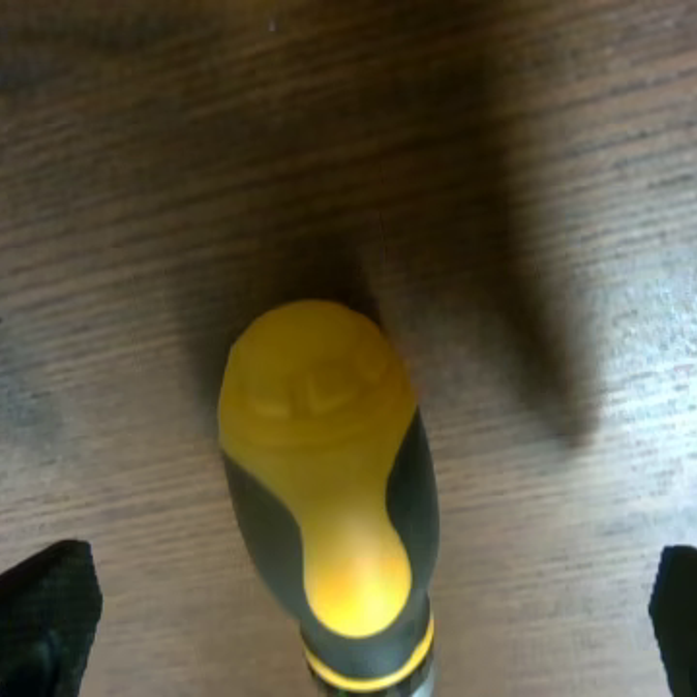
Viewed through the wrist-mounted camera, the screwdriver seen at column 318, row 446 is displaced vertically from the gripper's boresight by 2.7 cm up.
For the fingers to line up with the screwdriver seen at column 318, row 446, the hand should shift 0.7 cm left.
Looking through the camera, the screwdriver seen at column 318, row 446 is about 7.9 cm away.
